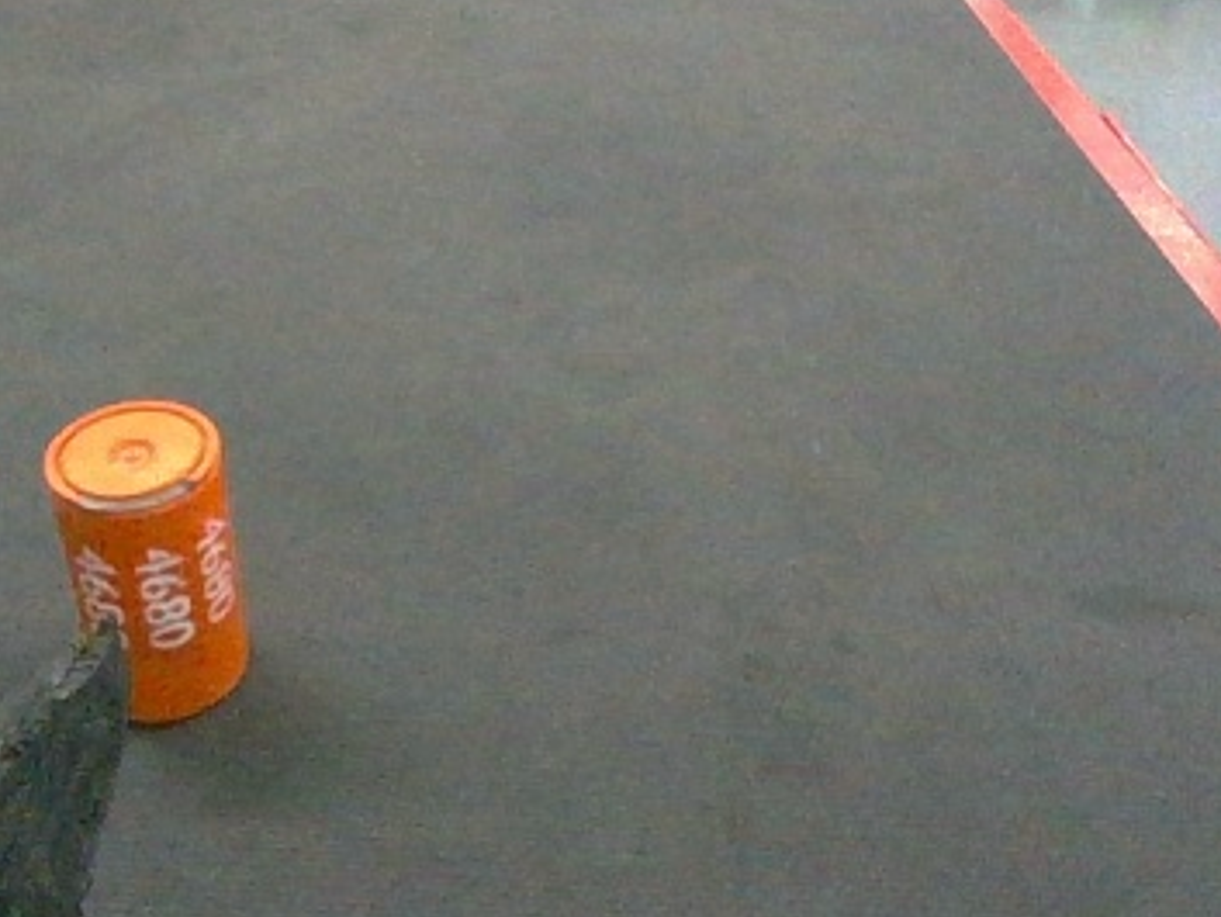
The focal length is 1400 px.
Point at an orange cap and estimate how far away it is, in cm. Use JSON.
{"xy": [153, 555], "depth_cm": 36.1}
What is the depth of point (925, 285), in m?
0.643
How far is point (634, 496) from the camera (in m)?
0.492
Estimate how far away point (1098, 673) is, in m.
0.420
